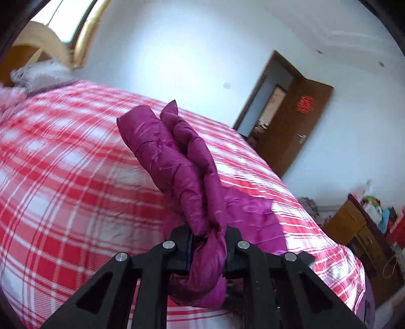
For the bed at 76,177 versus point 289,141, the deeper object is point 289,141.
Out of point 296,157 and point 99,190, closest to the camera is point 99,190.
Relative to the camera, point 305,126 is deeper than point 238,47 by 27.2 centimetres.
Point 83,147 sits 33.3 centimetres from the camera.
